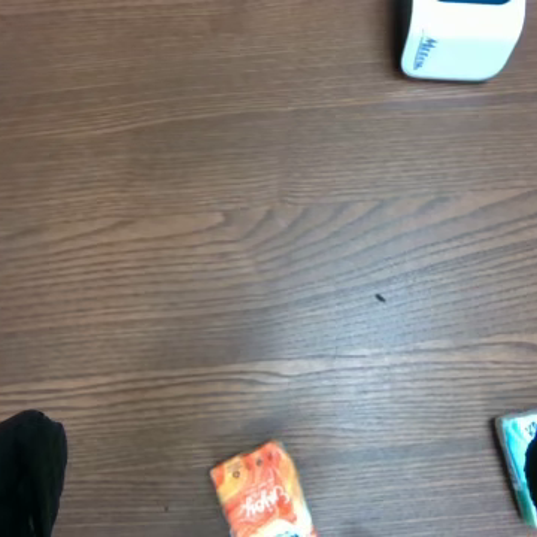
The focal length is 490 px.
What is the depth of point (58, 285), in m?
0.38
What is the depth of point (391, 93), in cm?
42.7
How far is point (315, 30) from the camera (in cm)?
44.2
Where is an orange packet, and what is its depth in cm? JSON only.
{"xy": [255, 478], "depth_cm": 32.2}
